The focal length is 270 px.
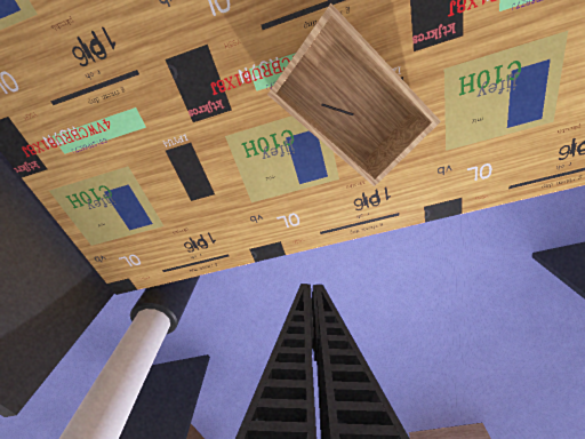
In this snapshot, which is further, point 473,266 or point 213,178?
point 473,266

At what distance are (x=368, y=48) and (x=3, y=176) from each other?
536 millimetres

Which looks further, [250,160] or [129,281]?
[129,281]

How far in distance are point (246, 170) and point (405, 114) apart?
0.230m

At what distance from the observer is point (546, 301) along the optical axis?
1.665 meters

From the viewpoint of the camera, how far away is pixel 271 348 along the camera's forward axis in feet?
6.207

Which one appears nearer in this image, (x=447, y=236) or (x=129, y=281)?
(x=129, y=281)

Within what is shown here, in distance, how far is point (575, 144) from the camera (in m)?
0.379

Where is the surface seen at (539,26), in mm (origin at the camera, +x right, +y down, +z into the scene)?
(286, -223, 315)

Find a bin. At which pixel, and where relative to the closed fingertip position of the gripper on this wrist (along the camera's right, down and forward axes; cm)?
(354, 93), offset (7.0, -19.7, 21.5)

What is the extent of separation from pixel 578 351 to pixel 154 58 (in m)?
2.880

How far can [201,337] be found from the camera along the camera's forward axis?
6.052ft

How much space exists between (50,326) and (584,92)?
817 mm

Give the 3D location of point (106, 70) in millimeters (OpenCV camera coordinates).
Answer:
(-231, -185, 339)

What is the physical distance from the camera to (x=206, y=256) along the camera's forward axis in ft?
1.561

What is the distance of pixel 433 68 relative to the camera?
33.6 cm

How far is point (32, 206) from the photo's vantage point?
0.438 m

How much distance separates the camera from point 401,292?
163.6 cm
